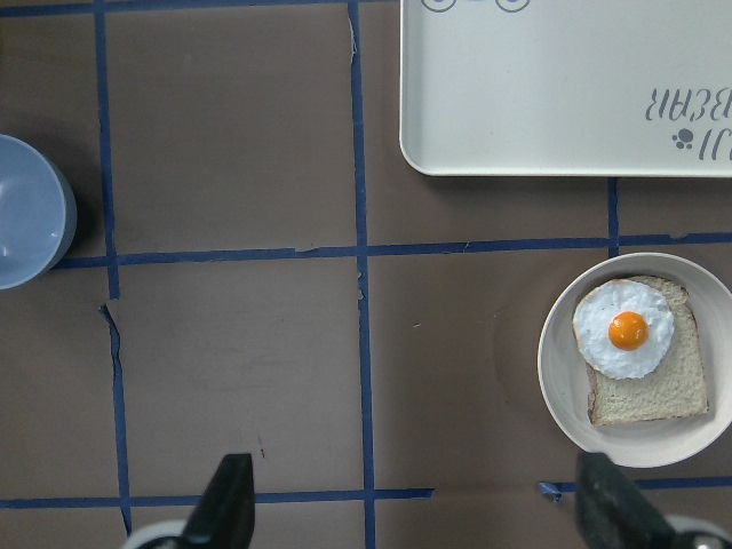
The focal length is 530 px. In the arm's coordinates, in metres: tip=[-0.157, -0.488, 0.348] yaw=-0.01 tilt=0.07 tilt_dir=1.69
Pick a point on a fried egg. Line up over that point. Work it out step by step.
Fried egg: pixel (623, 319)
Spot straight below the gripper: (385, 321)
Gap right in the image ≈ 0.214 m
Gap up in the image ≈ 0.004 m
Image right, in the arm's axes = (cos(yaw), sin(yaw)) = (cos(-0.01), sin(-0.01)) = (1.000, -0.010)
Image up, in the arm's axes = (-sin(yaw), cos(yaw)) = (0.010, 1.000)
Move = gap right × image right + gap up × image up = 0.214 × (1.000, -0.010) + 0.004 × (0.010, 1.000) = (0.214, 0.002) m
New position = tip + move = (-0.157, -0.488) + (0.214, 0.002) = (0.057, -0.486) m
Length of the move = √(0.214² + 0.002²) = 0.214 m
Lined up to begin with (within 0.02 m)? 0.214 ≥ 0.02, so no
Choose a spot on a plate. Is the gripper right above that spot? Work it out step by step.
Plate: pixel (657, 443)
Spot straight below the gripper: (385, 321)
Gap right in the image ≈ 0.257 m
Gap up in the image ≈ -0.117 m
Image right, in the arm's axes = (cos(yaw), sin(yaw)) = (cos(-0.01), sin(-0.01)) = (1.000, -0.010)
Image up, in the arm's axes = (-sin(yaw), cos(yaw)) = (0.010, 1.000)
Move = gap right × image right + gap up × image up = 0.257 × (1.000, -0.010) + (-0.117) × (0.010, 1.000) = (0.256, -0.120) m
New position = tip + move = (-0.157, -0.488) + (0.256, -0.120) = (0.099, -0.608) m
Length of the move = √(0.256² + (-0.120)²) = 0.283 m
Lined up (within 0.02 m)? 0.283 ≥ 0.02, so no
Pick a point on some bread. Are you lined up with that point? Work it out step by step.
Bread: pixel (671, 391)
Spot straight below the gripper: (385, 321)
Gap right in the image ≈ 0.267 m
Gap up in the image ≈ -0.066 m
Image right, in the arm's axes = (cos(yaw), sin(yaw)) = (cos(-0.01), sin(-0.01)) = (1.000, -0.010)
Image up, in the arm's axes = (-sin(yaw), cos(yaw)) = (0.010, 1.000)
Move = gap right × image right + gap up × image up = 0.267 × (1.000, -0.010) + (-0.066) × (0.010, 1.000) = (0.266, -0.069) m
New position = tip + move = (-0.157, -0.488) + (0.266, -0.069) = (0.109, -0.557) m
Length of the move = √(0.266² + (-0.069)²) = 0.275 m
Lined up (within 0.02 m)? 0.275 ≥ 0.02, so no
